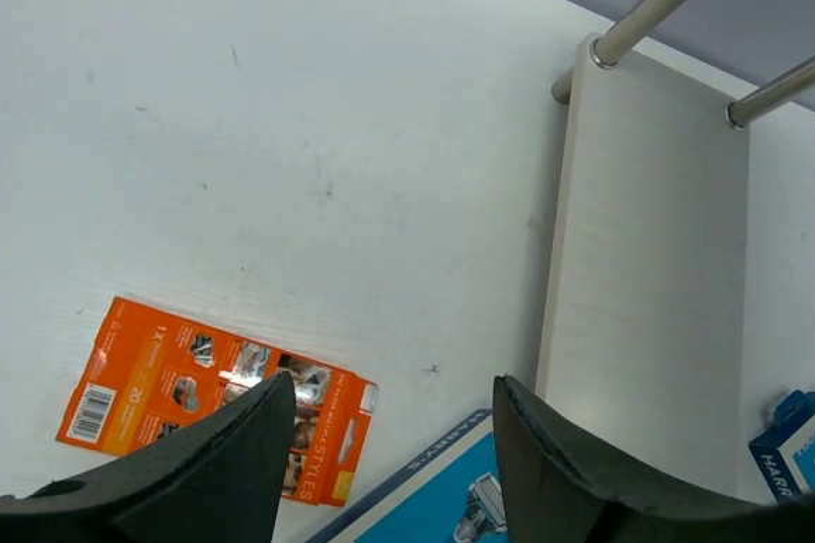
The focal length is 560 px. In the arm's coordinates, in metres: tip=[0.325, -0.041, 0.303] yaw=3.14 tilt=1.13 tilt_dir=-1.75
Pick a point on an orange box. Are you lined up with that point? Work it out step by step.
Orange box: pixel (161, 370)
Going straight down, the gripper lands at: (278, 417)
Gap right in the image: about -0.081 m
Gap up in the image: about 0.028 m
Image right, in the arm's axes = (cos(yaw), sin(yaw)) = (cos(3.14), sin(3.14)) = (-1.000, 0.002)
Image up, in the arm's axes = (-sin(yaw), cos(yaw)) = (-0.002, -1.000)
Move = gap right * image right + gap up * image up = -0.081 * (-1.000, 0.002) + 0.028 * (-0.002, -1.000) = (0.081, -0.028) m
New position = tip + move = (0.325, -0.041) + (0.081, -0.028) = (0.406, -0.069) m
Length of the move = sqrt(0.081^2 + (-0.028)^2) = 0.086 m
Lined up (within 0.02 m)? 0.086 >= 0.02, so no
